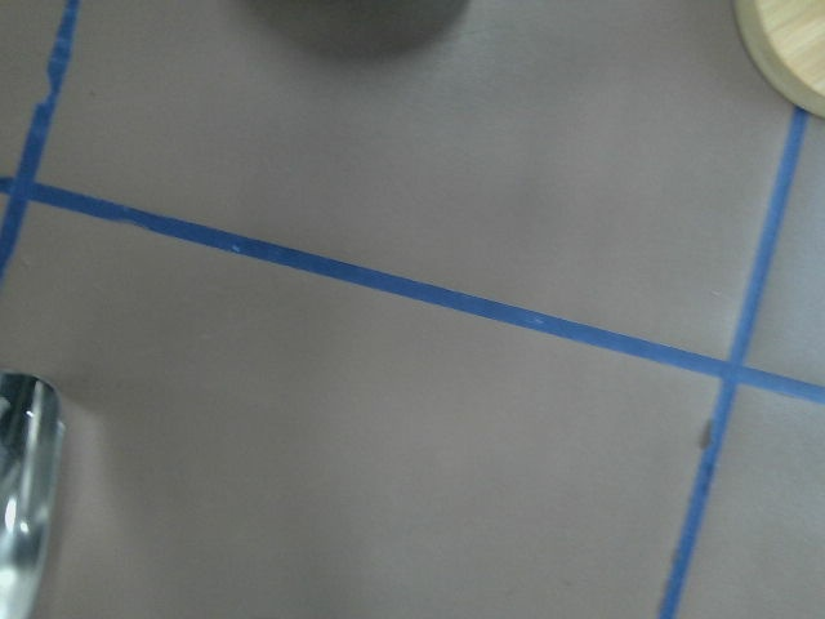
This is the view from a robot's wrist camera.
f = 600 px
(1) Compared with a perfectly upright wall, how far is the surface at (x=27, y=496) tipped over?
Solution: 62°
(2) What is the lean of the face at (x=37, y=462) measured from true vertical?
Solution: 82°
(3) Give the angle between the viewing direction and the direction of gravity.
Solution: 5°
